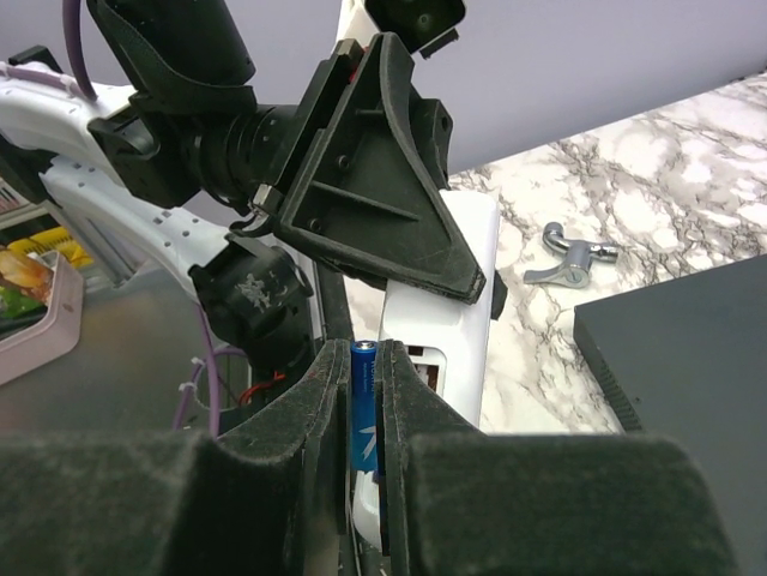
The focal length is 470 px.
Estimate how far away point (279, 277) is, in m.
0.423
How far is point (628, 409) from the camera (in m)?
0.346
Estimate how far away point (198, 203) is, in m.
0.686
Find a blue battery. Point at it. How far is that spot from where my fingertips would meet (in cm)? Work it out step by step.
Where the fingertips would meet: at (367, 353), depth ≈ 14.9 cm
Blue battery: at (363, 351), depth ≈ 13.5 cm
Forward = object depth - fingertip depth = 13.5 - 14.9 = -1.4 cm
Right of the fingertips ≈ -0.1 cm
Down from the fingertips ≈ -0.2 cm
Total distance = √(forward² + right² + down²) = √((-1.4)² + (-0.1)² + (-0.2)²) = 1.4 cm
